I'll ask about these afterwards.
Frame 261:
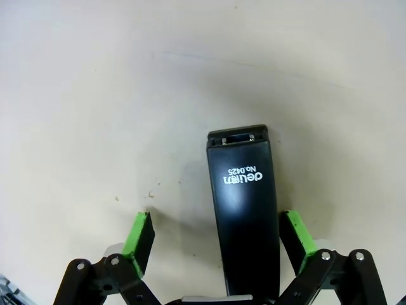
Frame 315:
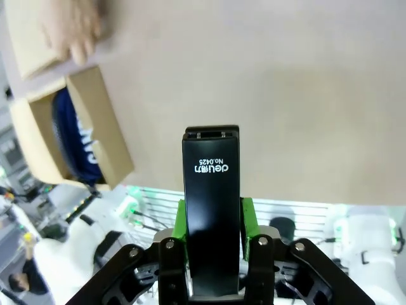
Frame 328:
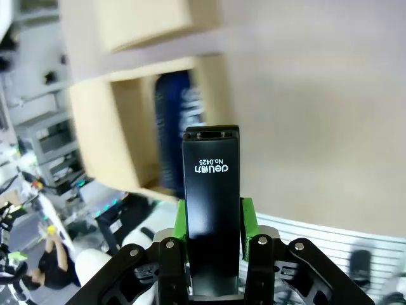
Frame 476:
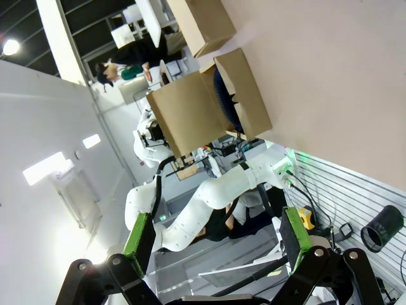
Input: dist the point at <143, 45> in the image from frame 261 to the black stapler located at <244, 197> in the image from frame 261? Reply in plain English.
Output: Close to 10.0 centimeters.
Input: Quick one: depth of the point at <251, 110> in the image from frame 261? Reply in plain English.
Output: The camera is 12.4 centimeters from the point at <251, 110> in the image from frame 261.
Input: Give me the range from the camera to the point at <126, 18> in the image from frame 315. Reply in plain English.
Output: That's 32.8 centimeters.
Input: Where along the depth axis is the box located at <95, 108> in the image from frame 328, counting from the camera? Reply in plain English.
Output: 42.4 centimeters, roughly.
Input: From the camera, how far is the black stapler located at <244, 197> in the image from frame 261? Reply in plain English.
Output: 10.1 centimeters, roughly.
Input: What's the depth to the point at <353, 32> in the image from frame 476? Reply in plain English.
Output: It's roughly 23.5 centimeters from the lens.
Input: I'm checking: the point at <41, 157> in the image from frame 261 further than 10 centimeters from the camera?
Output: Yes.
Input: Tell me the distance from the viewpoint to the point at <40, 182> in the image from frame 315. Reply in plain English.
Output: It's roughly 183.1 centimeters from the lens.
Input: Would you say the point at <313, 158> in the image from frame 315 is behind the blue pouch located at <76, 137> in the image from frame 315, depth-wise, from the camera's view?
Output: No.
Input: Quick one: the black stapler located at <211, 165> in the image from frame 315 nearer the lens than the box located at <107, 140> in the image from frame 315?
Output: Yes.
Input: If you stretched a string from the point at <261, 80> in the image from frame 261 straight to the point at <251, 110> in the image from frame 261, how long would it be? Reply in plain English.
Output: 1.8 centimeters
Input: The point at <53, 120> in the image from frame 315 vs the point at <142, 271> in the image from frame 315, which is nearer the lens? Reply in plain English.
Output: The point at <142, 271> in the image from frame 315 is closer.
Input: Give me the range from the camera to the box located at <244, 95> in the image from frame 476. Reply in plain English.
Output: Estimated at 59.4 centimeters.
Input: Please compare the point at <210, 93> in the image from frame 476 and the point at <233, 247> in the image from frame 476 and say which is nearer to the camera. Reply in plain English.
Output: The point at <210, 93> in the image from frame 476 sits closer.
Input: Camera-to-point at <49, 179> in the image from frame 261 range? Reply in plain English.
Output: It's roughly 15.6 centimeters from the lens.
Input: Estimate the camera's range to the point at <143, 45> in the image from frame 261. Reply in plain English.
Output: Maybe 12.0 centimeters.
